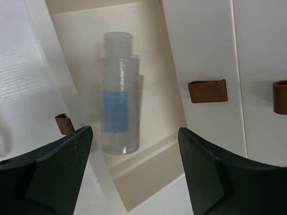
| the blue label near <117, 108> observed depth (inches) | 7.8 |
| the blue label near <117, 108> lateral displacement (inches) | left: 0.9 |
